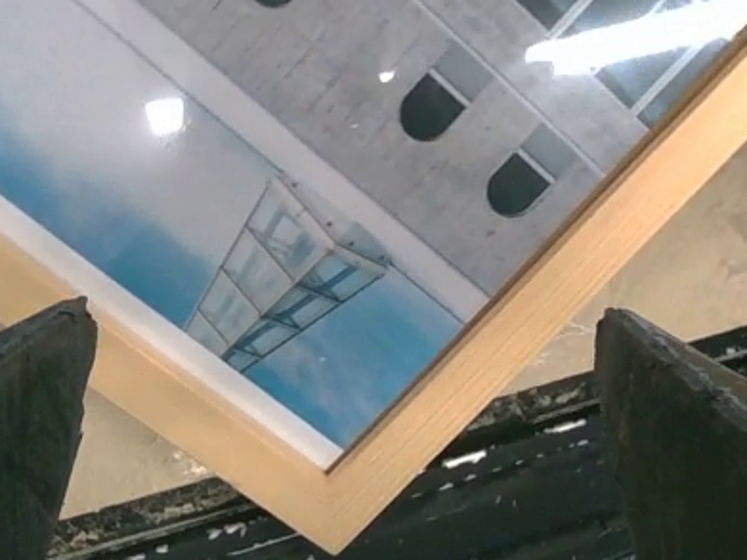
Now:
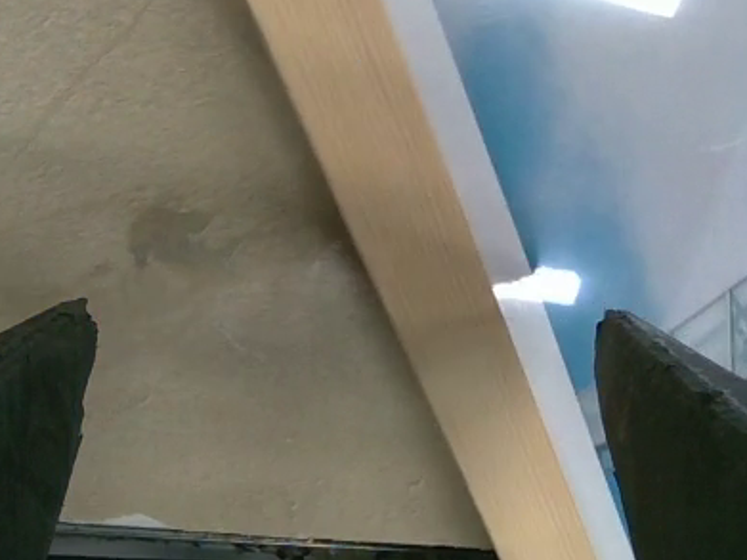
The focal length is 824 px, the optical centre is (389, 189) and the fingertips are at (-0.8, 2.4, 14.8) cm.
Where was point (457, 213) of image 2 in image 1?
[9, 246]
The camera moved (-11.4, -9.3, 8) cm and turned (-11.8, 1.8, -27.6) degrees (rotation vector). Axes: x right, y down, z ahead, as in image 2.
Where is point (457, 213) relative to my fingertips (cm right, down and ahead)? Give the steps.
Same point in image 1: (9, 246)
Lens distortion: small
Without the rotation = (9, 246) rotated by (11.8, -1.8, 27.6) degrees = (25, -117)
Disparity in x = 25 - 457 = -432 px
Pixels from centre = 25 - 389 = -364 px
Depth = (focal length · move right - pixels from centre · move ahead) / disparity = (824 · (-11.4) - (-364) · 8) / (-432) = (-9393.6 - (-2912)) / (-432) = -6481.6 / (-432) = 15.0 cm
Right of the camera = (x - centre x) · depth / focal length = (457 - 389) · 15.0 / 824 = 1.2 cm
Down from the camera = (y - centre y) · depth / focal length = (213 - 189) · 15.0 / 824 = 0.4 cm
Offset = (right, down, depth) - fingertips = (1.2, 0.4, 15.0) - (-0.8, 2.4, 14.8) = (2.0, -2.0, 0.2) cm
Between the fingers? no
